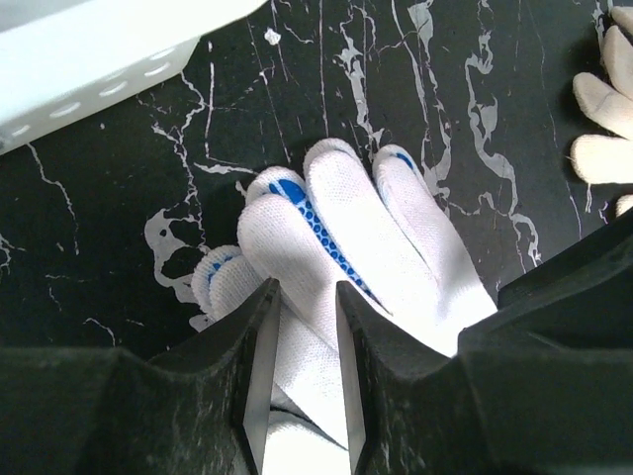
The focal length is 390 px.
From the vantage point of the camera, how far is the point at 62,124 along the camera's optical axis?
12.5 centimetres

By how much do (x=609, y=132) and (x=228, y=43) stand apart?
25.1 cm

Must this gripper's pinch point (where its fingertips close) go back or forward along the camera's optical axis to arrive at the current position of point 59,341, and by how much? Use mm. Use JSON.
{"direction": "back", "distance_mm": 19}

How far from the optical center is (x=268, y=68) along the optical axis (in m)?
0.16

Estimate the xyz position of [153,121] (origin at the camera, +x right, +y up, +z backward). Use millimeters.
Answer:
(-56, 44, -140)

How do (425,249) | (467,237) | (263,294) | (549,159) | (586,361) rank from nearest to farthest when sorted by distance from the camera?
(586,361) → (263,294) → (425,249) → (467,237) → (549,159)

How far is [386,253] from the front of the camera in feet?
0.54

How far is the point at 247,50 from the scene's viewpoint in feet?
0.50

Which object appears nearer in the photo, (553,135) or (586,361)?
(586,361)

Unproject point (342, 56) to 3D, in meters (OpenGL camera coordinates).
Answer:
(0.015, 0.081, -0.170)

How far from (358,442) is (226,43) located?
0.14m

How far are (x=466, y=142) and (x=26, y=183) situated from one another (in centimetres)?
19.4

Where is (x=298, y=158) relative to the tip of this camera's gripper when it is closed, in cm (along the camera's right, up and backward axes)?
(-0.4, 5.3, -1.4)

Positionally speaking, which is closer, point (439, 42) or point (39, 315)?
point (39, 315)

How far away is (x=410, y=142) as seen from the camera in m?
0.19

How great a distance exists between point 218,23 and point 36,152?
0.309 feet

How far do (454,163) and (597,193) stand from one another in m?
0.13

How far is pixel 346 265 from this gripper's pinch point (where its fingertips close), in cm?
2.2

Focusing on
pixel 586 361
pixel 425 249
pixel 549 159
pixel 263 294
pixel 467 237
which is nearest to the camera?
pixel 586 361

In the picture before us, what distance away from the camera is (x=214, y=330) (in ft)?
0.31

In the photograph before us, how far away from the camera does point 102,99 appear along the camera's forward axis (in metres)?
0.12

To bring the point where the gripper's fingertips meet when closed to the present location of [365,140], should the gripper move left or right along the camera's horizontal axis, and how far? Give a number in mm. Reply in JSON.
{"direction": "right", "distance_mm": 27}

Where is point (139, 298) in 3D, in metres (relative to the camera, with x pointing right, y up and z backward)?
(-0.062, -0.021, -0.141)

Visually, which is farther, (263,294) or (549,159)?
(549,159)

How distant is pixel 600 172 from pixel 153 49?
275 mm

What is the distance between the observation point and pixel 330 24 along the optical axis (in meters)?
0.17

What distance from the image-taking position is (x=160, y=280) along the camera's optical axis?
143 millimetres
